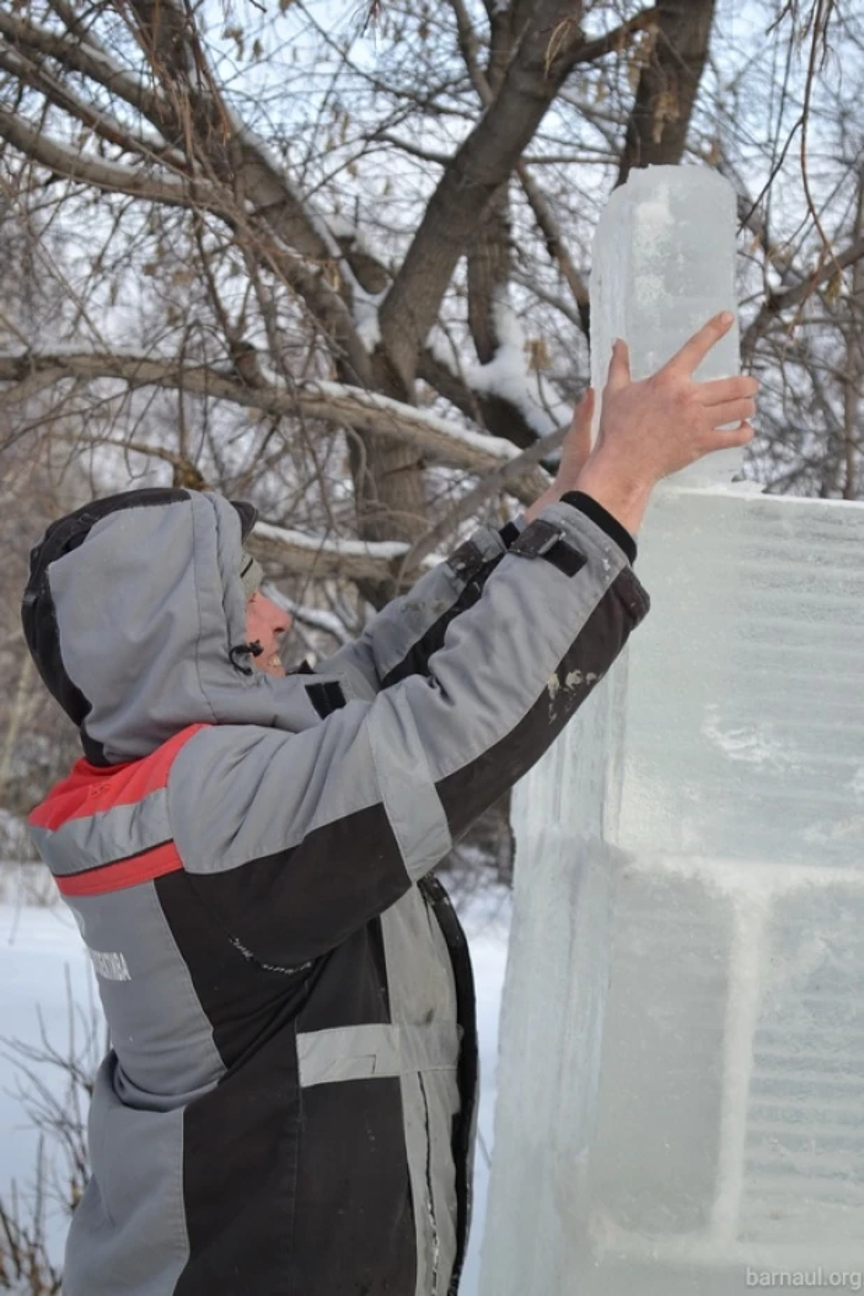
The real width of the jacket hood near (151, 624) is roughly one foot.
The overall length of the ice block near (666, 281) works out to one foot.
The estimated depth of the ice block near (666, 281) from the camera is seven feet.
